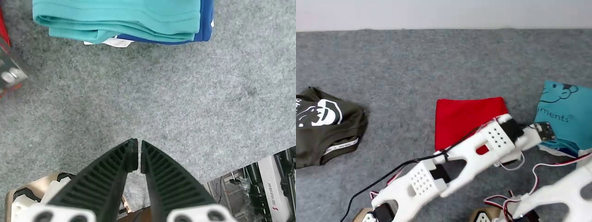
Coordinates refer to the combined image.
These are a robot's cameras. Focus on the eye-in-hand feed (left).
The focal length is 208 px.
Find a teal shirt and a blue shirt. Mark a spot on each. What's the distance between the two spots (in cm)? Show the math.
Teal shirt: at (120, 15), depth ≈ 17.6 cm
Blue shirt: at (206, 18), depth ≈ 19.4 cm
Offset across the image ≈ 7.7 cm
Depth offset = 19.4 − 17.6 = 1.8 cm
Straight-line distance = √(offset across the image² + depth offset²) = √(7.7² + 1.8²) = 7.9 cm
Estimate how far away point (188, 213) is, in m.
0.075
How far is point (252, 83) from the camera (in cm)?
27.7
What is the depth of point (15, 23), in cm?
21.7
